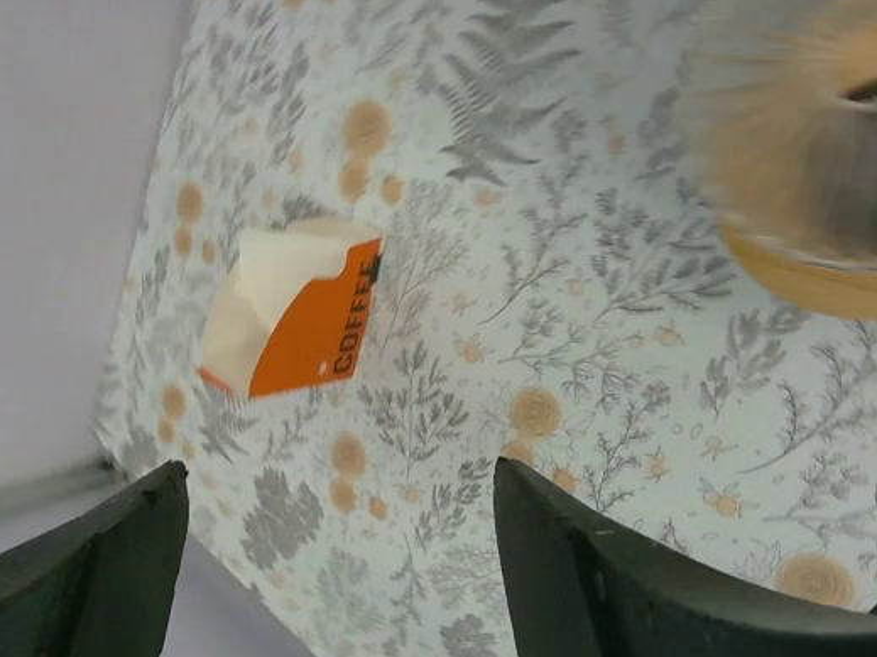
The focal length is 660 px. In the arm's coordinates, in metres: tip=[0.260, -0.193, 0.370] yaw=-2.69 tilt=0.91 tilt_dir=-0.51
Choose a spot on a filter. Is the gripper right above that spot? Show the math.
Filter: pixel (795, 119)
Spot straight below the gripper: (669, 350)
Error right in the picture ≈ 0.068 m
Error up in the picture ≈ 0.108 m
Picture right, in the arm's axes = (cos(yaw), sin(yaw)) = (cos(-2.69), sin(-2.69)) = (-0.900, -0.436)
Picture up, in the arm's axes = (-sin(yaw), cos(yaw)) = (0.436, -0.900)
Move = error right · picture right + error up · picture up = 0.068 · (-0.900, -0.436) + 0.108 · (0.436, -0.900) = (-0.014, -0.127) m
Goal = tip + move = (0.260, -0.193) + (-0.014, -0.127) = (0.246, -0.320) m
Length of the move = √((-0.014)² + (-0.127)²) = 0.128 m
Lined up (within 0.02 m)? 0.128 ≥ 0.02, so no
